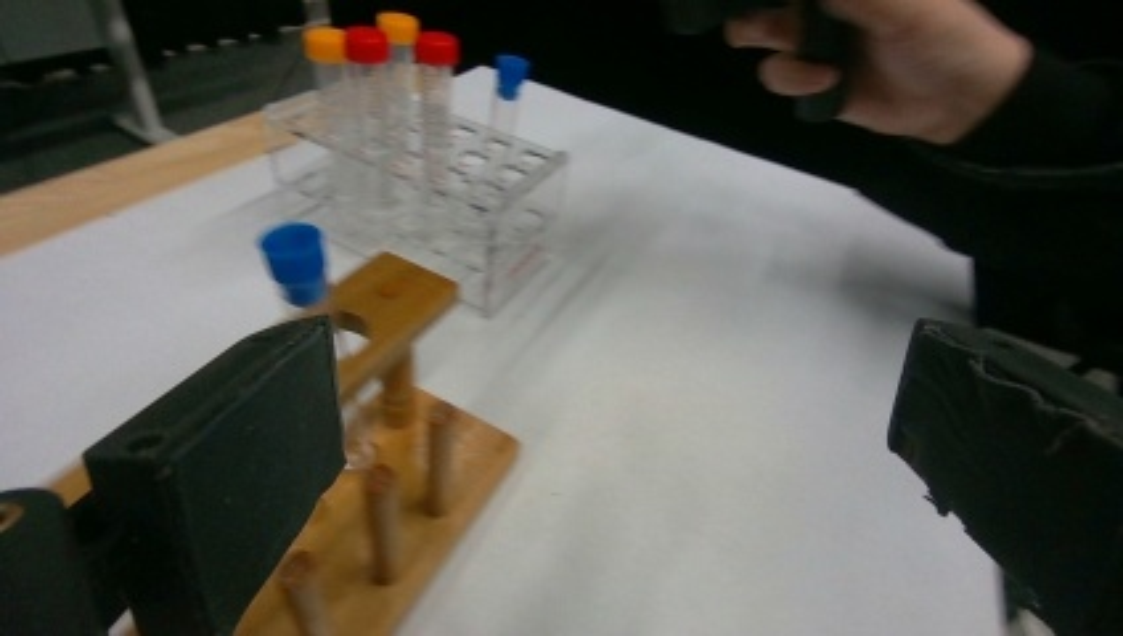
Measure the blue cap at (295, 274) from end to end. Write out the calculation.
Actual size ~ 2.3 cm
Opposite edges: (289, 223), (299, 304)
Size in pixels = sqrt((299 - 289)**2 + (304 - 223)**2) = 82 px
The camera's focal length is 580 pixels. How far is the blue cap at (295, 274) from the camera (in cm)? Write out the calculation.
Depth = focal length * actual size / size in pixels = 580 * 2.3 / 82 = 16.3 cm
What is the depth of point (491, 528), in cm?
23.1
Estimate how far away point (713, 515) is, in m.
0.250
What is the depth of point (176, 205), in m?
0.361
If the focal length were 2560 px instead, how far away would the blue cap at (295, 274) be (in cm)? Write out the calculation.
Depth = focal length * actual size / size in pixels = 2560 * 2.3 / 82 = 71.8 cm
